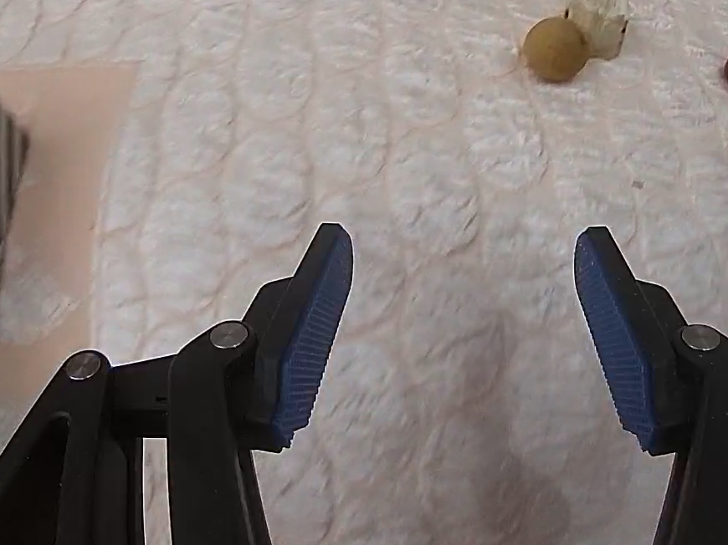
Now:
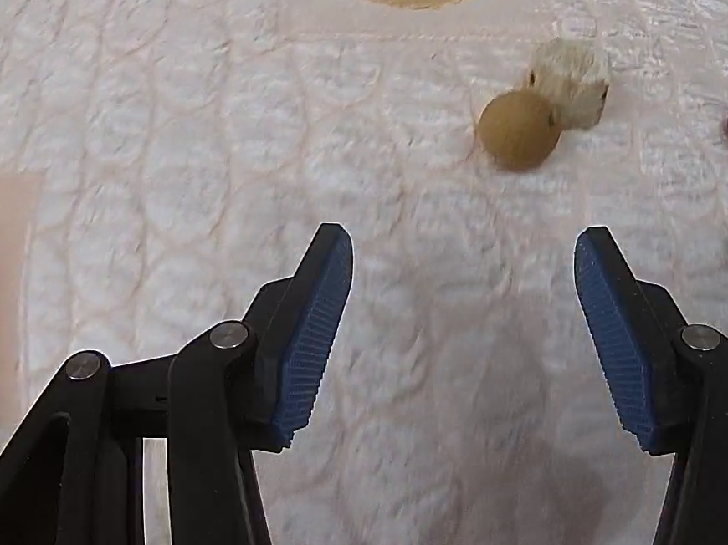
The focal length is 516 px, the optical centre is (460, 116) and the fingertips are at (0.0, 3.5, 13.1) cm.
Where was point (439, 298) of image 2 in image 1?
[490, 174]
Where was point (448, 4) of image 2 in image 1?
out of view
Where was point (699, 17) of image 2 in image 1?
out of view
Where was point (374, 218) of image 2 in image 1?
[437, 109]
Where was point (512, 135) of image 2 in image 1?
[552, 48]
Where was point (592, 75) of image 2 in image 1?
[614, 12]
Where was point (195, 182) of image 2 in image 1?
[284, 74]
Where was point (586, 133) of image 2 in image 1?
[608, 62]
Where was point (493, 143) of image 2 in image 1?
[536, 56]
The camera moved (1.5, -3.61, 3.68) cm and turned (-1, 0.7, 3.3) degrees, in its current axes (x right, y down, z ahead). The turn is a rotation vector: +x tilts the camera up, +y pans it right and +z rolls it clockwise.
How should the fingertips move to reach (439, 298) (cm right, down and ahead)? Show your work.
Same point in image 1: (490, 174)
Lens distortion: small
Without the rotation = (490, 174) rotated by (1, -0.7, -3.3) degrees = (487, 163)
Parallax in y = 163 - 298 = -135 px
Pixels from centre = 163 - 116 = 47 px
Depth = (focal length * move down - pixels from centre * move ahead) / parallax = (516 * (-3.61) - 47 * 3.68) / (-135) = (-1862.76 - 172.96) / (-135) = -2035.72 / (-135) = 15.1 cm
Right of the camera: about -0.6 cm
Down from the camera: about 5.5 cm
From the fingertips = (right, down, depth) - fingertips = (-0.6, 5.5, 15.1) - (0.0, 3.5, 13.1) = (-0.6, 2.0, 2.0) cm
Would closing now pinch that exact spot? no
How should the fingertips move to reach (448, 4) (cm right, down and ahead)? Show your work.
Same point in image 1: out of view, so can't triangulate
Depth: about 19.8 cm
Right of the camera = (x - centre x) * depth / focal length = (448 - 460) * 19.8 / 516 = -0.5 cm
Down from the camera = (y - centre y) * depth / focal length = (4 - 116) * 19.8 / 516 = -4.3 cm
From the fingertips = (right, down, depth) - fingertips = (-0.5, -4.3, 19.8) - (0.0, 3.5, 13.1) = (-0.5, -7.8, 6.7) cm
Would closing now pinch that exact spot? no
